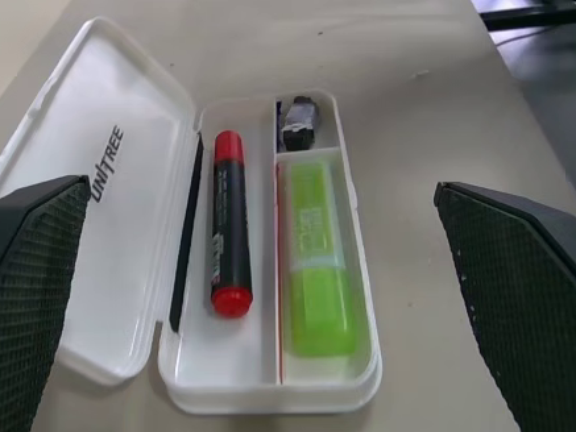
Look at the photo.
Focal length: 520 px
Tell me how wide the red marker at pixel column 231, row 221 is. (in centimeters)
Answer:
1.6 cm.
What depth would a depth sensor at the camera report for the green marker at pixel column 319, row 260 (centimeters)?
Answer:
22.1 cm.
